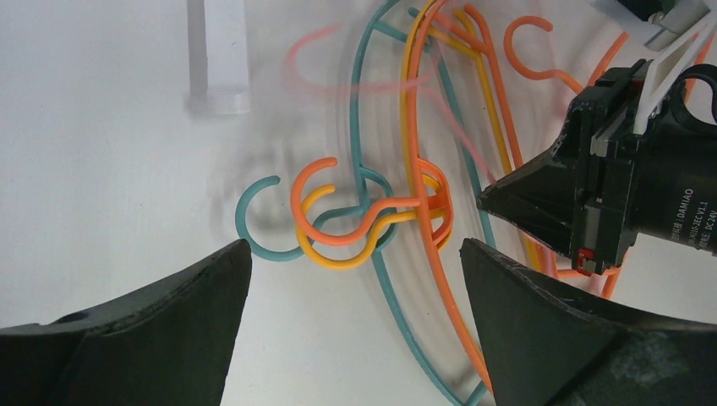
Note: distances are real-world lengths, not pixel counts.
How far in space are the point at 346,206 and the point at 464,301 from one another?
11.8 cm

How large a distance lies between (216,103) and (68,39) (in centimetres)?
13.0

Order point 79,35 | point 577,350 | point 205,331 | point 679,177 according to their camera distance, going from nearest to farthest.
point 577,350 → point 205,331 → point 679,177 → point 79,35

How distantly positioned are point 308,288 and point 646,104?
0.732ft

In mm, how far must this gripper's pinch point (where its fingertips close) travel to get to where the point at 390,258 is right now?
135

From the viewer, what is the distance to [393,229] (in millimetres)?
276

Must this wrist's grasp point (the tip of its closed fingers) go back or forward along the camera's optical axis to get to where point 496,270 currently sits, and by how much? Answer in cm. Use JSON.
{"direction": "back", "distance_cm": 3.8}

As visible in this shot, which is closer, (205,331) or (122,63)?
(205,331)

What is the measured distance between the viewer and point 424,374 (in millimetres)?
267

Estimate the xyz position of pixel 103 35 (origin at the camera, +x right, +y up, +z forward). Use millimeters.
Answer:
(-201, 132, 282)

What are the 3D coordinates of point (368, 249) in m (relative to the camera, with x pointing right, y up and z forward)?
(0.006, -0.032, 0.257)

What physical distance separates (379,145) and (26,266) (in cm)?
26.3

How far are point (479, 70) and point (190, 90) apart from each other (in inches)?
9.53

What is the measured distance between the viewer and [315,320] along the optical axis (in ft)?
0.862

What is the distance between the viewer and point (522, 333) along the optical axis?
9.5 centimetres

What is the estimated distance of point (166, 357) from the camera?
0.084 meters

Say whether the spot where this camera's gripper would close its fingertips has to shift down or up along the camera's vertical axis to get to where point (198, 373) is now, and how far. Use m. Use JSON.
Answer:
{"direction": "down", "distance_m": 0.029}

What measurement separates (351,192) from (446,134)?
9.7 cm

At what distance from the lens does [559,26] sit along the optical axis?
350 millimetres

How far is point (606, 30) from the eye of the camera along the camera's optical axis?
1.174ft

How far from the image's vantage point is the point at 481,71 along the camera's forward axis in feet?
1.038

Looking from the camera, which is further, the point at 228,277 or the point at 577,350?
the point at 228,277

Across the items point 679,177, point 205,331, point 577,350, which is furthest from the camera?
point 679,177

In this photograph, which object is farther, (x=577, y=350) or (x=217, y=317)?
(x=217, y=317)

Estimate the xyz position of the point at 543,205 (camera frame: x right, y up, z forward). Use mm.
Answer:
(117, 0, 231)

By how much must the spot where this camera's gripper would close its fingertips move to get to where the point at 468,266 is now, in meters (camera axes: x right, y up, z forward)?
(0.043, -0.006, -0.010)

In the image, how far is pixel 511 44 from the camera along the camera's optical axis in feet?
1.065
